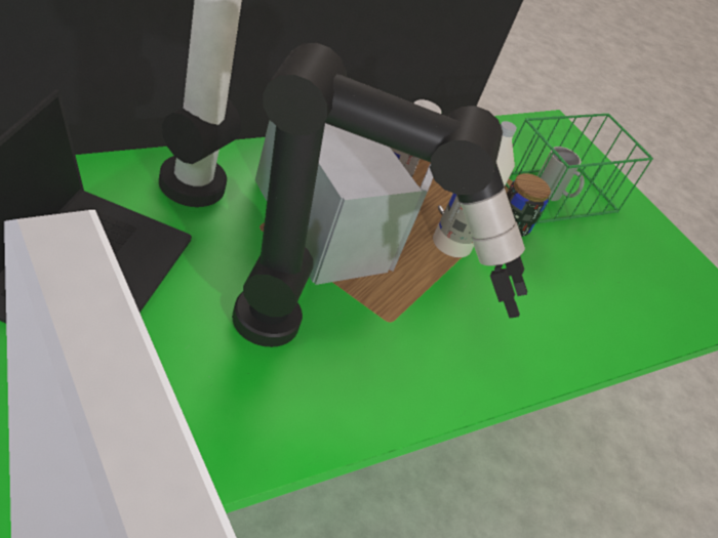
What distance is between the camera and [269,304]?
1.386m

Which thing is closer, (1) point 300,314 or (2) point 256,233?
(1) point 300,314

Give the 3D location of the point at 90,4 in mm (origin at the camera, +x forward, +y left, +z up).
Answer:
(1779, 578, 570)

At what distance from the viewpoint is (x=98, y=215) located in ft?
5.061

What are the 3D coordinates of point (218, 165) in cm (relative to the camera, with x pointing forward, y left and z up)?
(170.7, 28.8, 21.3)

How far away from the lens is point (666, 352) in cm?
173.3

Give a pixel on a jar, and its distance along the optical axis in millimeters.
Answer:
(527, 201), 1799 millimeters

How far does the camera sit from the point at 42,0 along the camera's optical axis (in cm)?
172.1

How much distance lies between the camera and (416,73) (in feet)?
7.929

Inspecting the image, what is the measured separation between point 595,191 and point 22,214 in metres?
1.358

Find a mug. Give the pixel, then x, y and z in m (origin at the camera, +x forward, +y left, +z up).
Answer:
(557, 171), at (1.955, -0.463, 0.228)

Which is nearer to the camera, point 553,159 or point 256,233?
point 256,233

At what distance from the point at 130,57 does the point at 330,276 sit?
0.768 metres

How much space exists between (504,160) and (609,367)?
0.460 metres

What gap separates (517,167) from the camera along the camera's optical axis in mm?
2032

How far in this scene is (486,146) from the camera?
117.8 cm

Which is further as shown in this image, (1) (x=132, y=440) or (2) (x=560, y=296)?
(2) (x=560, y=296)

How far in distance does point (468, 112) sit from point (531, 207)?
2.041ft

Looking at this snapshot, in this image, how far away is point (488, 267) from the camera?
1.768 meters
